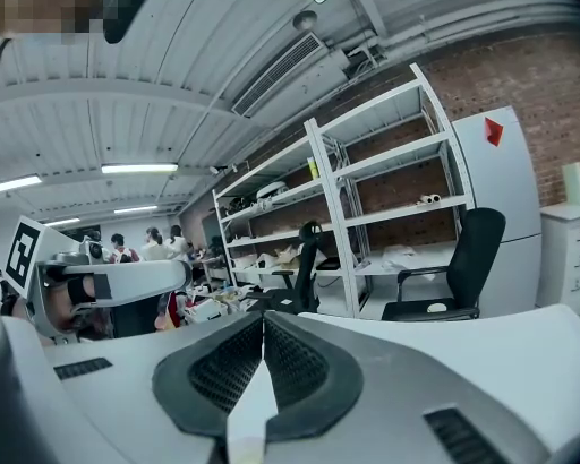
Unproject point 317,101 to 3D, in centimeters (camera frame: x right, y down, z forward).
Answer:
(39.3, -161.8, 182.9)

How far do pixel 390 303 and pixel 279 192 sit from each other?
1.622 meters

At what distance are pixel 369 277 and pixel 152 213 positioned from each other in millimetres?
6617

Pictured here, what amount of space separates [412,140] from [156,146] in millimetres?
3597

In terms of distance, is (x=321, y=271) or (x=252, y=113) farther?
(x=252, y=113)

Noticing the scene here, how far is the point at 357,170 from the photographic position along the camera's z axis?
1.338 metres

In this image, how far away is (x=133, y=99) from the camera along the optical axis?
3.284 feet

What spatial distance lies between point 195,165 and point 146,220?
350.7 centimetres

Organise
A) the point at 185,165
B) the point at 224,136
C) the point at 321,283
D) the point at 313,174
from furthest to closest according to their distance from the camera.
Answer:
the point at 185,165
the point at 224,136
the point at 321,283
the point at 313,174

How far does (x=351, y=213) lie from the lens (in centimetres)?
198.2

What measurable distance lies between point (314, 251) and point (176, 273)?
1.291m

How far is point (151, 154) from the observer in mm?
2268

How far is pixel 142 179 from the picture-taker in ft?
9.772

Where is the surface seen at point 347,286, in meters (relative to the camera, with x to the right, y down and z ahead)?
(0.527, 0.497, 1.515)

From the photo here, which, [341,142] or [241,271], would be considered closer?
[341,142]

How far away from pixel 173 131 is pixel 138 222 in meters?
4.565

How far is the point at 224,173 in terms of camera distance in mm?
3526

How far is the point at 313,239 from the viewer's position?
4.219 ft

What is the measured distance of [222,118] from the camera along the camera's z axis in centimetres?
217.4

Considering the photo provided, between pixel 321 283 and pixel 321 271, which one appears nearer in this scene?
pixel 321 271

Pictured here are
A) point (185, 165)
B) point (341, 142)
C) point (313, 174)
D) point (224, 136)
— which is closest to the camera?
point (313, 174)

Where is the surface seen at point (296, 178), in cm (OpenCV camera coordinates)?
(10.0, -77.5, 241.1)

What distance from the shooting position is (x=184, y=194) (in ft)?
16.162
